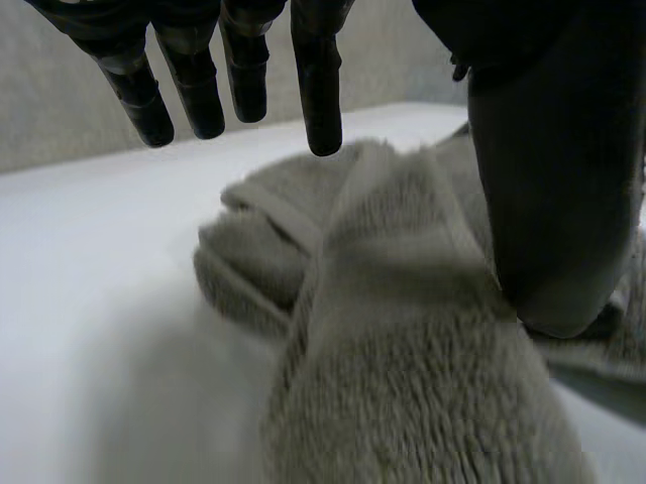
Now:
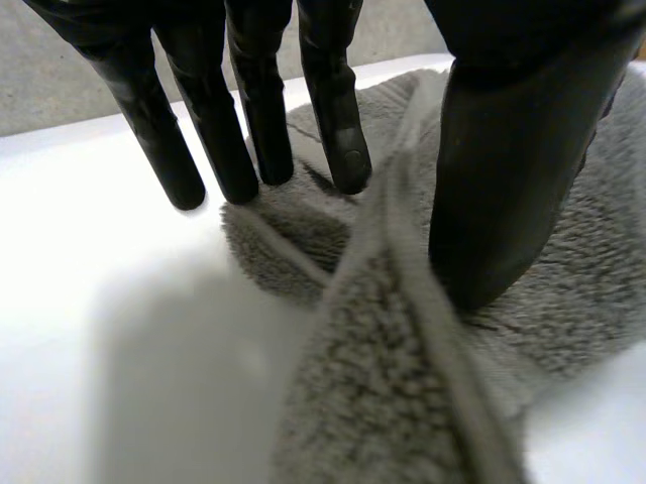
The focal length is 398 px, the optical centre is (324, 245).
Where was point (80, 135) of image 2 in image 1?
[77, 174]
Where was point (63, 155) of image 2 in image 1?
[61, 193]
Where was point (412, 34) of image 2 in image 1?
[391, 87]
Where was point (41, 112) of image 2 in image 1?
[43, 151]
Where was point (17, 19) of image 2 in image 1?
[29, 70]
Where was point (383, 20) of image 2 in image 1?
[364, 74]
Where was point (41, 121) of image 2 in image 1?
[42, 159]
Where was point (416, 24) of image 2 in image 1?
[395, 78]
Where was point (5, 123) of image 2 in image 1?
[8, 160]
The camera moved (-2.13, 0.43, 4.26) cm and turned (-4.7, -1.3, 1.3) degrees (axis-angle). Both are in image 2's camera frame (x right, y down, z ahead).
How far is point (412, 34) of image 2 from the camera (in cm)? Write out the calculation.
Same point in image 1: (391, 87)
Lens distortion: small
Without the rotation = (391, 87) rotated by (4.7, 1.3, -1.3) degrees = (399, 45)
Disparity in x = 399 - 412 = -13 px
Pixels from centre = 399 - 324 = 75 px
Depth = (focal length · move right - pixels from centre · move ahead) / disparity = (398 · (-2.13) - 75 · 4.26) / (-13) = (-847.74 - 319.5) / (-13) = -1167.24 / (-13) = 89.8 cm
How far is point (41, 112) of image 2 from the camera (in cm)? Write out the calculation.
Same point in image 1: (43, 151)
Lens distortion: small
Without the rotation = (43, 151) rotated by (4.7, 1.3, -1.3) degrees = (48, 124)
Disparity in y = 124 - 112 = 12 px
Pixels from centre = 124 - 245 = -121 px
Depth = (focal length · move down - pixels from centre · move ahead) / disparity = (398 · 0.43 - (-121) · 4.26) / 12 = (171.14 - (-515.46)) / 12 = 686.6 / 12 = 57.2 cm
